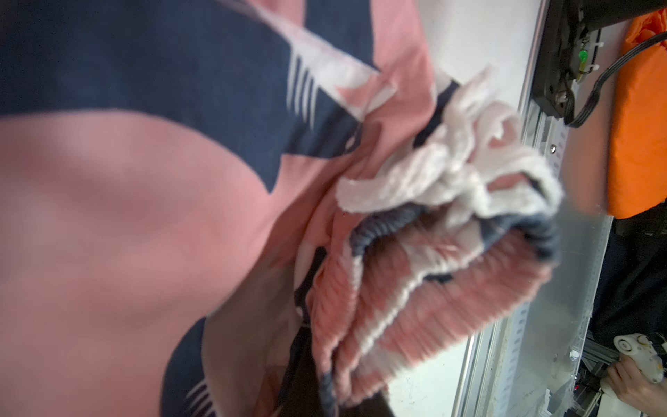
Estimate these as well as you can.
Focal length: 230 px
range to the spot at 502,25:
0.170 metres
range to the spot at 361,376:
0.065 metres
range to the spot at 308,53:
0.051 metres
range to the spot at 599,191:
0.408 metres
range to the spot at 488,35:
0.162 metres
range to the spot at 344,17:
0.053 metres
